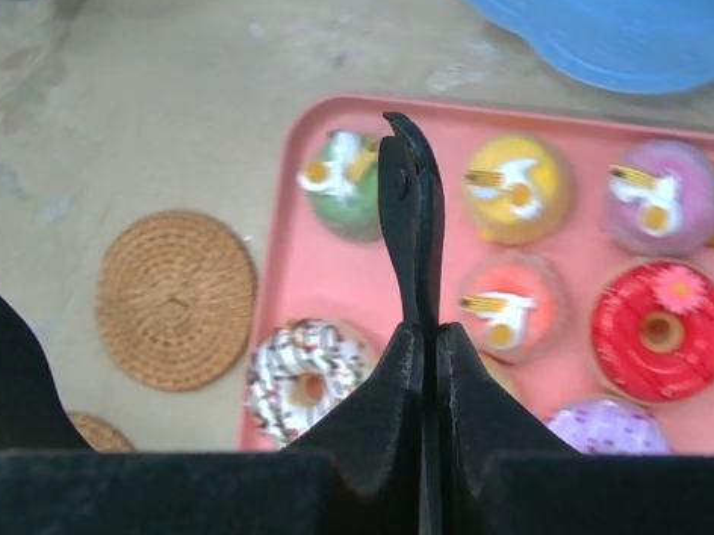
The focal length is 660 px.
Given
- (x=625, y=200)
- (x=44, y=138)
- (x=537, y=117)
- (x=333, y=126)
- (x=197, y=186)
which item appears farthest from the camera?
(x=44, y=138)

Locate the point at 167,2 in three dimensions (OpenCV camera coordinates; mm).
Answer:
(-108, -153, 392)

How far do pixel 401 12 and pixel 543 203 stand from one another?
0.444ft

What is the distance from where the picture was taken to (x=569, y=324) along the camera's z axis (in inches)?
12.31

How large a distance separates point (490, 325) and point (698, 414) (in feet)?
0.36

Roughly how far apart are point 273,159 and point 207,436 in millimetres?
157

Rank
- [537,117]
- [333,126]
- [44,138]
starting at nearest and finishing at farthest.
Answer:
[537,117] < [333,126] < [44,138]

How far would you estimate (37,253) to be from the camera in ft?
1.35

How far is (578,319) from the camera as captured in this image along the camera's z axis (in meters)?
0.31

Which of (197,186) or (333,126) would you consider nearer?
(333,126)

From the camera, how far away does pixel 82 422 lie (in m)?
0.39

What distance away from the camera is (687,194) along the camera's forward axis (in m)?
0.27

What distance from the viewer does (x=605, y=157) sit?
312 millimetres

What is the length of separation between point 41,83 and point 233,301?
0.18m

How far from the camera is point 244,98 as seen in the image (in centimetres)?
37.6

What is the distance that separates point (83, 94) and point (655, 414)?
0.36m

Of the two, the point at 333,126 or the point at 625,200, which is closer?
the point at 625,200

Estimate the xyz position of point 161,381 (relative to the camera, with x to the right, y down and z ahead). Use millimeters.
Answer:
(-106, 63, 376)

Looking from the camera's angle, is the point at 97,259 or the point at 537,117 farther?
the point at 97,259

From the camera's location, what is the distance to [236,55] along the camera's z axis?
37.8 cm

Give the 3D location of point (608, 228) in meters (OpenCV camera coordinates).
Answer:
(0.118, -0.018, 0.297)

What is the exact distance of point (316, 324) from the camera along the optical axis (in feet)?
1.08

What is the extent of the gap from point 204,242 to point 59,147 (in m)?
0.11
